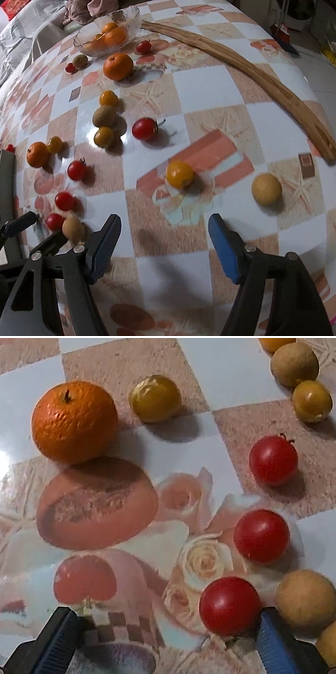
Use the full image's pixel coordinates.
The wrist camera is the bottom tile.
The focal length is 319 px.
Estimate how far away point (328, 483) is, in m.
0.14
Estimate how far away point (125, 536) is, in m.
0.13
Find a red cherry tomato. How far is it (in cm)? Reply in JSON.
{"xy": [229, 605], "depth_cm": 10.8}
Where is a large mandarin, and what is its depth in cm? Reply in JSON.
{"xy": [75, 422], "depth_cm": 11.2}
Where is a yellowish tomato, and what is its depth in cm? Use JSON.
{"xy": [156, 398], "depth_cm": 12.7}
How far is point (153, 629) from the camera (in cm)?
12.2
